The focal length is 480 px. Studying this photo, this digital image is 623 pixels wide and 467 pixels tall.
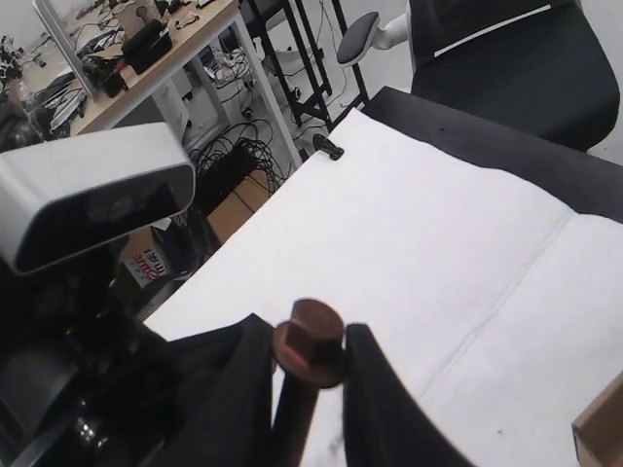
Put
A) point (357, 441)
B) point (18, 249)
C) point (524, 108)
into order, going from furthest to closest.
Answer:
point (524, 108) → point (18, 249) → point (357, 441)

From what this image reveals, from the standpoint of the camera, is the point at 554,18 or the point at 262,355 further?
the point at 554,18

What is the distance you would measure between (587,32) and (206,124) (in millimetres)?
1857

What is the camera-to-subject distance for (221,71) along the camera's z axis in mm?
2535

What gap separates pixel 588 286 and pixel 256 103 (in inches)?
86.94

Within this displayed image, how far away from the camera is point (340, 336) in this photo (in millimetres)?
107

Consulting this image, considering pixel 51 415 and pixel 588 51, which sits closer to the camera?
pixel 51 415

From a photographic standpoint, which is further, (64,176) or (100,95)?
(100,95)

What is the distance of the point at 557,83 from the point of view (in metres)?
0.98

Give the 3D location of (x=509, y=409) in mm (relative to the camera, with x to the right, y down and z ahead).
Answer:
(153, 151, 381)

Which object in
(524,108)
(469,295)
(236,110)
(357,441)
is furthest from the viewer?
(236,110)

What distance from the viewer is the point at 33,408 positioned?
0.14 metres

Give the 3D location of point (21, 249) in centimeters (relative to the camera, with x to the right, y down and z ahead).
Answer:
(-8.1, 1.0, 13.8)

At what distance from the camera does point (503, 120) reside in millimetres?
974

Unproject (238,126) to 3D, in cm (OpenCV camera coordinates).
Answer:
(-36.5, -42.6, 239.3)

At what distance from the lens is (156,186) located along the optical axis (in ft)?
0.54

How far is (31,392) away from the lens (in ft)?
0.48

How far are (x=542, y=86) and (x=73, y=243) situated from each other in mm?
1031

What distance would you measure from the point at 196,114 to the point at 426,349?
2.27 m

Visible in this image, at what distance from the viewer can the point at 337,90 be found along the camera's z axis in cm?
229.5

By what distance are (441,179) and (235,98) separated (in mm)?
2144

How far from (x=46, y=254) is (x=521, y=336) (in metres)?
0.39

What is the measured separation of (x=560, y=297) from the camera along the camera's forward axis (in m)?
0.43
